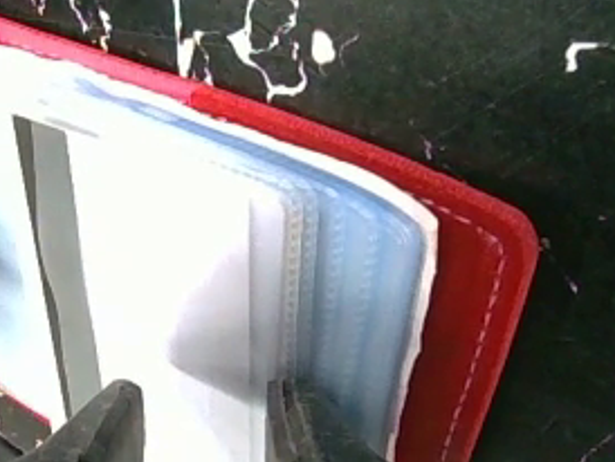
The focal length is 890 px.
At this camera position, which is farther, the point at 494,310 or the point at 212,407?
the point at 212,407

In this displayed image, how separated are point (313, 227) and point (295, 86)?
0.021 metres

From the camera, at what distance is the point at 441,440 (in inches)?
5.63

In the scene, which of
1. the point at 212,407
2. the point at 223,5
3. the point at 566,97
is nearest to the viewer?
the point at 566,97

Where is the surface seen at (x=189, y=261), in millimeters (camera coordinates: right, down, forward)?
(-20, 5, 145)

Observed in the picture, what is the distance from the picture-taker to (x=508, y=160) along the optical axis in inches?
4.65

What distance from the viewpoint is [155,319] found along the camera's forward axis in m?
0.157

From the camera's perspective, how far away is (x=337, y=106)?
0.129m

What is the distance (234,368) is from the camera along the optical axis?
6.02 inches

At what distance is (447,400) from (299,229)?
3.6 centimetres

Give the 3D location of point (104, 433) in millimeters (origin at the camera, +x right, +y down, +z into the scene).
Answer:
(-26, 26, 109)

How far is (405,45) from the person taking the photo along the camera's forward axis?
0.118m

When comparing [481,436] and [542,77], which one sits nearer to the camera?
[542,77]

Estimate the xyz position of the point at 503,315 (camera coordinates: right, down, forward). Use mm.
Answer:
(27, 12, 126)

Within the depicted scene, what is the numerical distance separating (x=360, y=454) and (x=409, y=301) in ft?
0.104

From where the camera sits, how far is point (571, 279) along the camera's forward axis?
0.398ft

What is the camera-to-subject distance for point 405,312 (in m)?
0.131

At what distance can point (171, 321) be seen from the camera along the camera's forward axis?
0.155 metres

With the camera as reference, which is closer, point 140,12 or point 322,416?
point 322,416

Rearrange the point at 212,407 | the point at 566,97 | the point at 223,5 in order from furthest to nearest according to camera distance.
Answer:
1. the point at 212,407
2. the point at 223,5
3. the point at 566,97

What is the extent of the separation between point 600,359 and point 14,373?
0.134 m

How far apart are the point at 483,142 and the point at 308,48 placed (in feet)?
0.092

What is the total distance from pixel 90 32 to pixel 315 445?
0.267 ft
